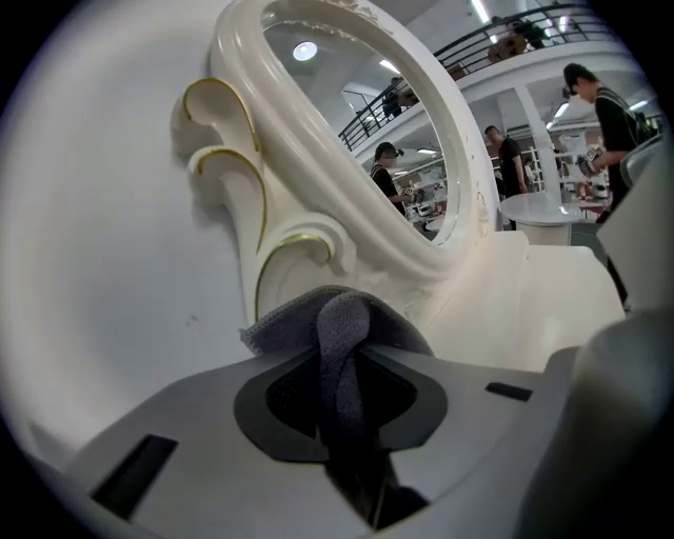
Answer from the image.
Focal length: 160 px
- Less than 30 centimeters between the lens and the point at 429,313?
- Yep.
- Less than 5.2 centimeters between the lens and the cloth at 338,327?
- Nope.
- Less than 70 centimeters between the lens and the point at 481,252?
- Yep.
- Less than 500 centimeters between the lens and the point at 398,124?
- Yep.
